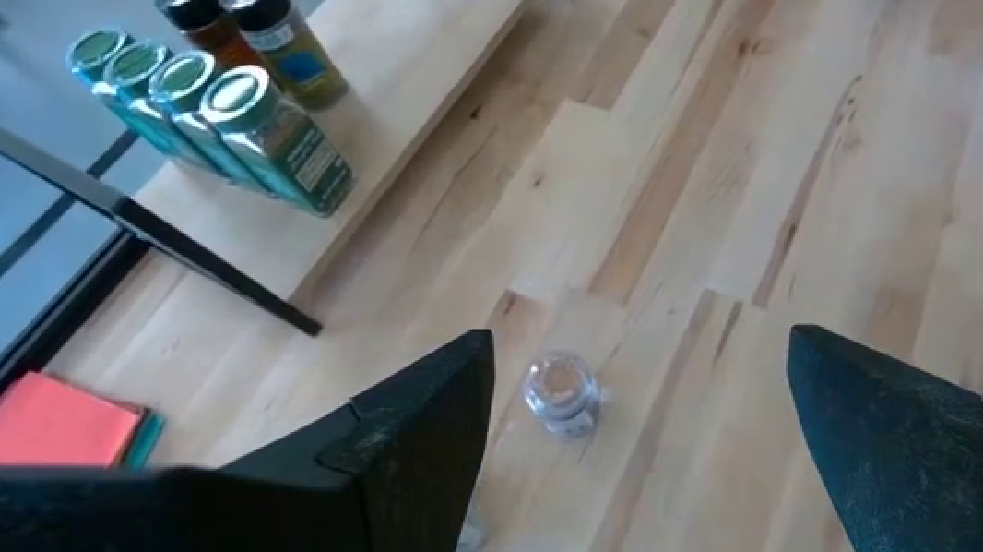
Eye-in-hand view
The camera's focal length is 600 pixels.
Hooking the green-lidded spice jar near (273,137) and towing it leftward across the picture would take it which way, away from the centre or toward the centre?
Answer: Away from the centre.
If I flick the green-lidded spice jar sideways toward whichever left-or-right border of the image is closest, does it go left or right?
Answer: Left.
